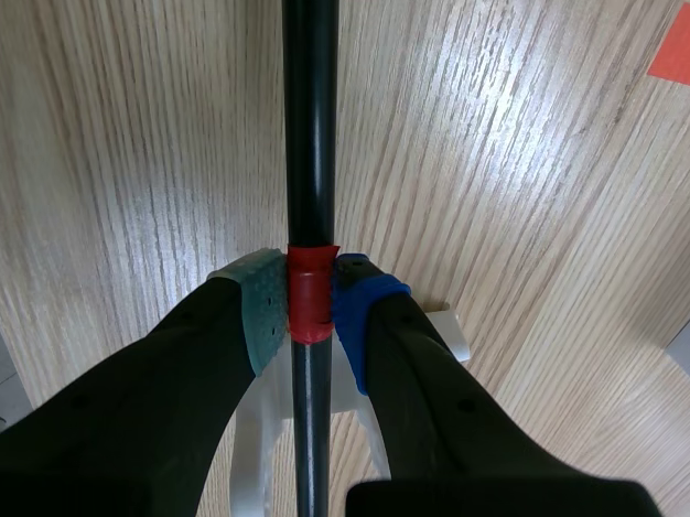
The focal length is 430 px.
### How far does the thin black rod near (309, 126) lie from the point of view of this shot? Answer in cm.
The range from the camera to the thin black rod near (309, 126) is 9.0 cm.

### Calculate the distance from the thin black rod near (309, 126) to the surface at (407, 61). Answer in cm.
The distance separating the thin black rod near (309, 126) and the surface at (407, 61) is roughly 4.1 cm.

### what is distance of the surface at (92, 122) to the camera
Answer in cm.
The surface at (92, 122) sits 11.4 cm from the camera.

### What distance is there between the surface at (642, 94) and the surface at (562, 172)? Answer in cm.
The distance separating the surface at (642, 94) and the surface at (562, 172) is roughly 3.0 cm.

